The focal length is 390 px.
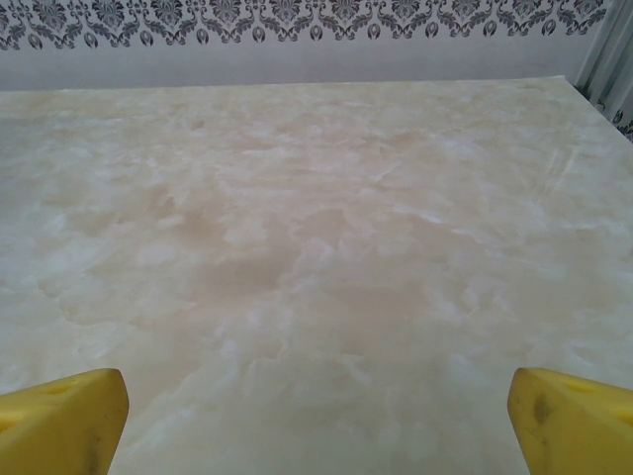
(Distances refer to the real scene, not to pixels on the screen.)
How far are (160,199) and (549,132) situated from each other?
12.82 inches

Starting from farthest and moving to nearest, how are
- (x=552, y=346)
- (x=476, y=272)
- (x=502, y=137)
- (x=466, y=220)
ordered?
(x=502, y=137), (x=466, y=220), (x=476, y=272), (x=552, y=346)

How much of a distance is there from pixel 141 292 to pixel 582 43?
0.485 meters

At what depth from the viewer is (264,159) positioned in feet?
1.027

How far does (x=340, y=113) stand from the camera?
1.195ft

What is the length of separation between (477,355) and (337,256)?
0.308 ft

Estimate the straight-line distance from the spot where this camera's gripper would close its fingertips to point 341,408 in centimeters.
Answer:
9.0

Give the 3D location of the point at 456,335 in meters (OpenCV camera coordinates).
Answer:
(0.071, 0.048, 0.198)

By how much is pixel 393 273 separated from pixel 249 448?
4.70 inches

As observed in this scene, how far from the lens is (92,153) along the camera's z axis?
32.7 cm

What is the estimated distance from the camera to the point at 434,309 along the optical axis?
0.687ft

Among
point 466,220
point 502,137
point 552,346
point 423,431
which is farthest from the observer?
point 502,137

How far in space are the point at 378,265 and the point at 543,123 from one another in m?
0.234

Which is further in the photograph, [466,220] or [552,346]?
[466,220]

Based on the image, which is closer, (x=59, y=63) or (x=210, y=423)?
(x=210, y=423)

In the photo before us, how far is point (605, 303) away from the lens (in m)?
0.210

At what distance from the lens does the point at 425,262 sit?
0.764ft

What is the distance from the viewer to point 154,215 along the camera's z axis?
0.884ft

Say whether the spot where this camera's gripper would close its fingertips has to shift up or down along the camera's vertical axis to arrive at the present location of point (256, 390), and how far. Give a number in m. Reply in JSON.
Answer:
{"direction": "down", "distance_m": 0.034}

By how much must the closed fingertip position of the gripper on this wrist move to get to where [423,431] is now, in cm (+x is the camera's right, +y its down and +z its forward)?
(4.5, 4.6, 7.3)

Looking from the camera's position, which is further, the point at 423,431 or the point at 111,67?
the point at 111,67

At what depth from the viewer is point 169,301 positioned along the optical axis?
0.217 meters

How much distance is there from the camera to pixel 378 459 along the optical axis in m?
0.159

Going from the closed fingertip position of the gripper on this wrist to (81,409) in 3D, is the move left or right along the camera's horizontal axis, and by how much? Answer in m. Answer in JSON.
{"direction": "left", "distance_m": 0.048}

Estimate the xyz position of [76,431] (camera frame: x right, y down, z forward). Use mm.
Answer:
(-47, 37, 75)

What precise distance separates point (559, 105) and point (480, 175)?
15.4 centimetres

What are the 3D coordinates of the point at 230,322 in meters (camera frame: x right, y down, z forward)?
(-0.046, 0.043, 0.207)
